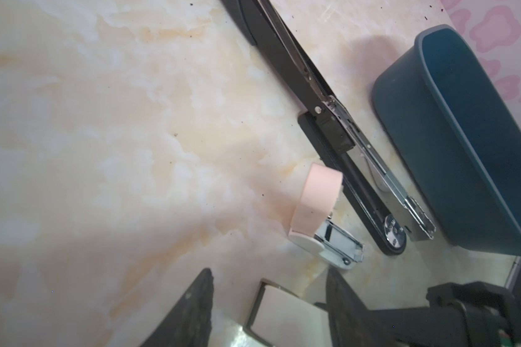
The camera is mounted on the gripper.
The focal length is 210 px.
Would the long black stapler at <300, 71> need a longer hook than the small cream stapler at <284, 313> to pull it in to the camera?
yes

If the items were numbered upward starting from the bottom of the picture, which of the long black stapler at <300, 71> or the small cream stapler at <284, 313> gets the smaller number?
the small cream stapler

